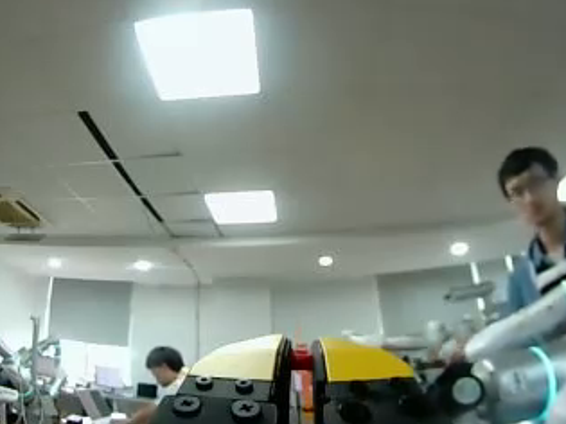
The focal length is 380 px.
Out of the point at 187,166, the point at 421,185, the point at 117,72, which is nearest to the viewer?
the point at 117,72

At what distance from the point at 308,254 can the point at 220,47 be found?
3017 mm

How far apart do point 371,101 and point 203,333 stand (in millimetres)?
4126

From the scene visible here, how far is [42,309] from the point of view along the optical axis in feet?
17.699

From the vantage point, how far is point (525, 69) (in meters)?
1.882

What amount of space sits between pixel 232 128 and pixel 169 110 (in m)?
0.430

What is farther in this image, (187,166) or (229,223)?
(229,223)

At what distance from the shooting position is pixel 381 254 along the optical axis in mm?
4563

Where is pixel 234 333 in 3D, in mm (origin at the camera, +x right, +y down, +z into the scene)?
(-684, 1698, 5110)

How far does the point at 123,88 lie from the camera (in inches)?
78.44

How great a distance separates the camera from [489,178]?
3208 mm

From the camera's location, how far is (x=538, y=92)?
206.8 centimetres

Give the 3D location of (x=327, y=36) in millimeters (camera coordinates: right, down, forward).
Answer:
(217, -868, 1740)

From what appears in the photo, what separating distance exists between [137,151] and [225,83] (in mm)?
1001

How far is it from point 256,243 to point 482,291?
2.310 metres

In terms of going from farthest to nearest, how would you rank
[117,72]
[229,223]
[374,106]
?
[229,223]
[374,106]
[117,72]

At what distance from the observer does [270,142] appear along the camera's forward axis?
2.571 meters

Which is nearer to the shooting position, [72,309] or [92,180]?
[92,180]

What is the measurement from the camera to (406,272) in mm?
5288

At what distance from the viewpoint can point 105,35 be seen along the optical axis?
1.616 metres

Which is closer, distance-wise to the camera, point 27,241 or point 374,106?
point 374,106

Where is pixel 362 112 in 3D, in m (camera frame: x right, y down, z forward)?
(0.497, -0.625, 2.304)

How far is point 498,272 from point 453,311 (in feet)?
3.346
